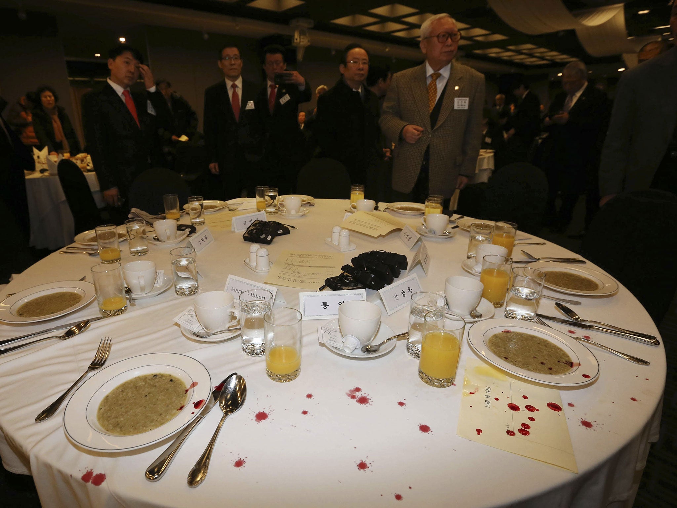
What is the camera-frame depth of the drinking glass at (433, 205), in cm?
187.1
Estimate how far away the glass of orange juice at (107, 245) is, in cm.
139.5
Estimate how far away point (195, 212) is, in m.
1.916
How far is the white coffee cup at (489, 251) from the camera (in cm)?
130.8
